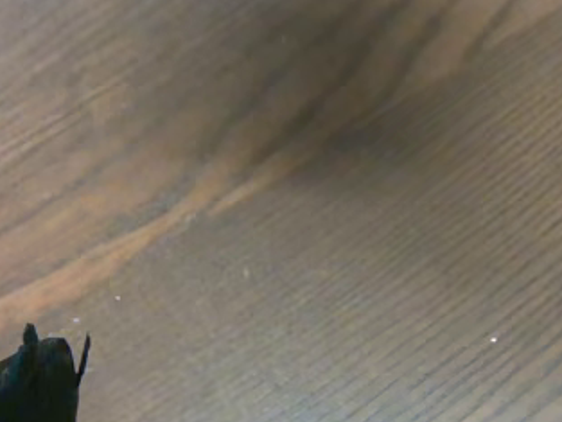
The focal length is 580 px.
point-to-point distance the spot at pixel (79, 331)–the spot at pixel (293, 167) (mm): 122
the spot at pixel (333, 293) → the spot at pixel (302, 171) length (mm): 59
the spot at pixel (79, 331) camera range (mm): 283
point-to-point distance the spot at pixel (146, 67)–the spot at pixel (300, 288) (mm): 136
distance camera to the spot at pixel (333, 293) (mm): 264
